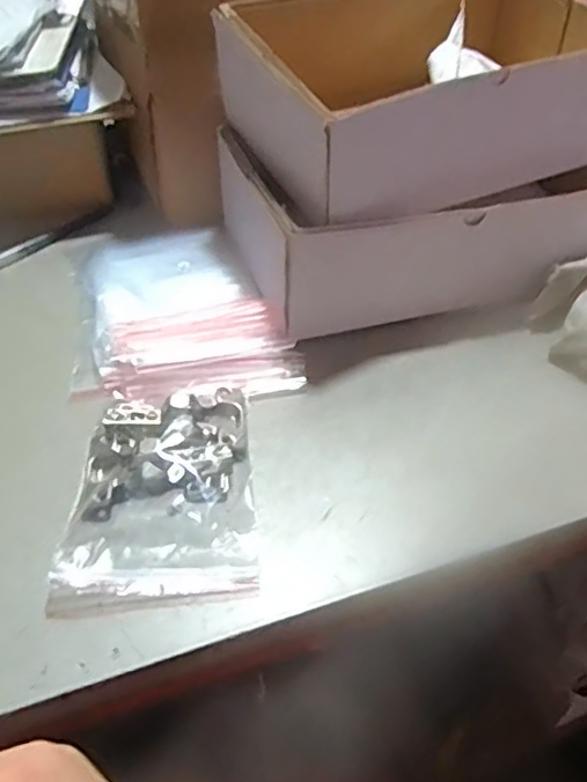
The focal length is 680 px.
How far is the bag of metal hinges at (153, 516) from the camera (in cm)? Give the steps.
Opposite edges: (177, 392), (175, 604)
True size ≈ 13.5 cm
Apparent size = √((177 − 175)² + (604 − 392)²) = 212 px
Distance = focal length × true size / apparent size = 680 × 13.5 / 212 = 43.3 cm
